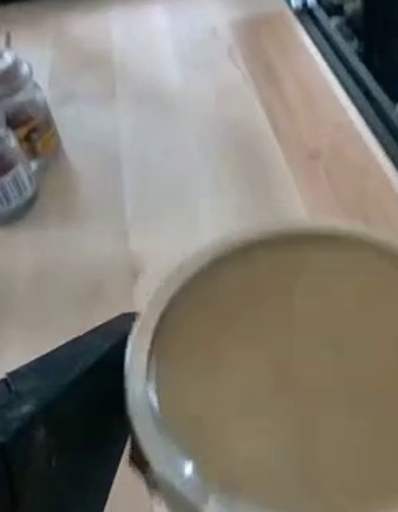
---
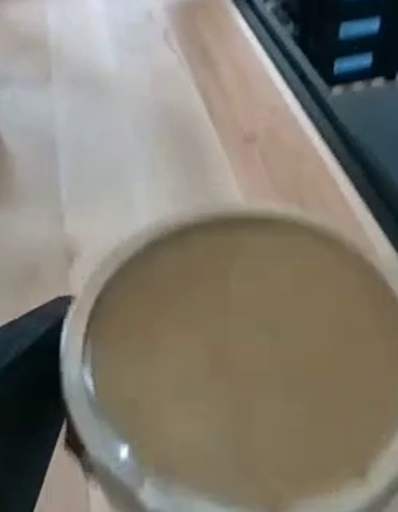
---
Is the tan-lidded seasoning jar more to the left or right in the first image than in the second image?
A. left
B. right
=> B. right
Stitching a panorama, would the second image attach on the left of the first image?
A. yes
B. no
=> B. no
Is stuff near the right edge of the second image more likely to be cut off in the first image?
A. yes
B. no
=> A. yes
